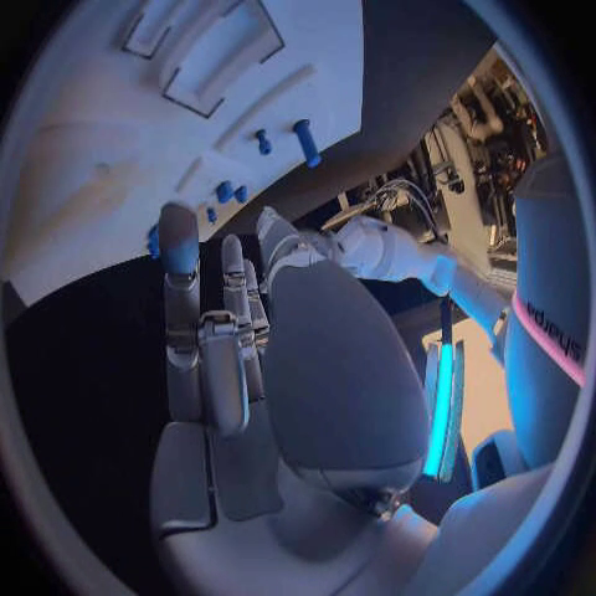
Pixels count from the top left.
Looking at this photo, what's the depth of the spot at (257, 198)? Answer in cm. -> 32.4
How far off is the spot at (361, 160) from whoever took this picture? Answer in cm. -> 35.6
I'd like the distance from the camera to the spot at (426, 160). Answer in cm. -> 44.0
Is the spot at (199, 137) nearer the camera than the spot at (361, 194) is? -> Yes
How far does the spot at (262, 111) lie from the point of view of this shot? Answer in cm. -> 11.6
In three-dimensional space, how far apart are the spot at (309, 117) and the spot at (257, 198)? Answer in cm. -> 19.9
